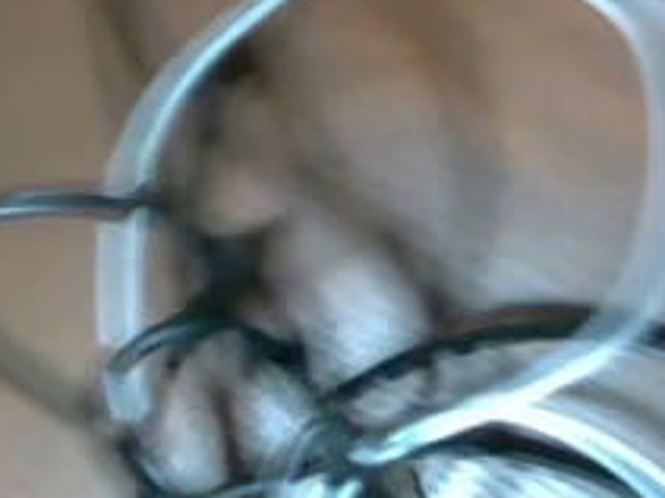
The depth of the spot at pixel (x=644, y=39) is 8.4 in.
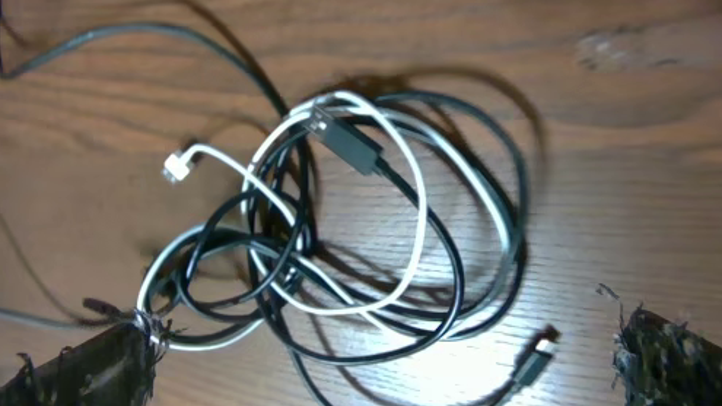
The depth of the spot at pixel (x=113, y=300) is 13.4 in.
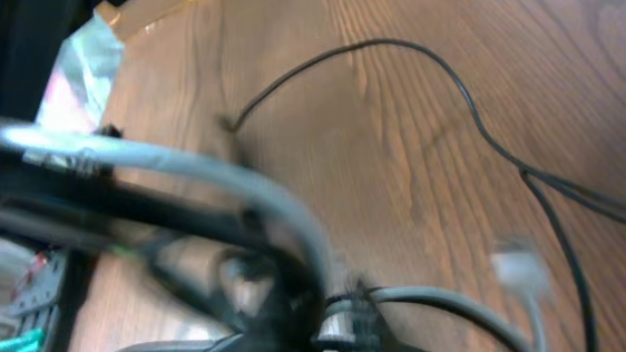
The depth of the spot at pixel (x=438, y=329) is 10.0 in.
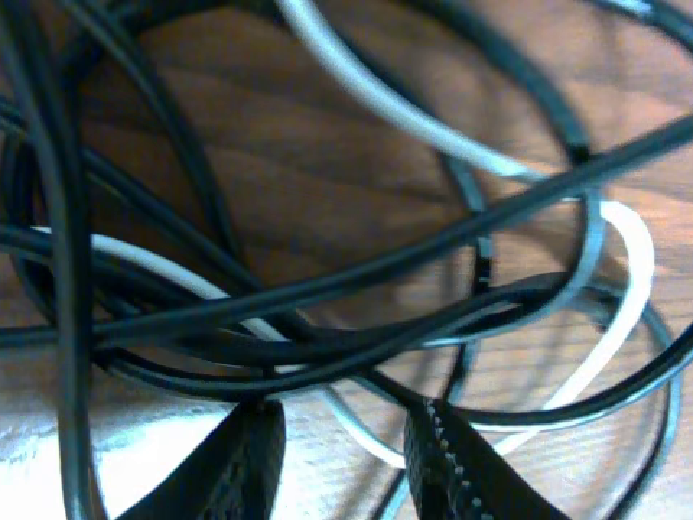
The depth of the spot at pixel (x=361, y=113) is 3.9 in.
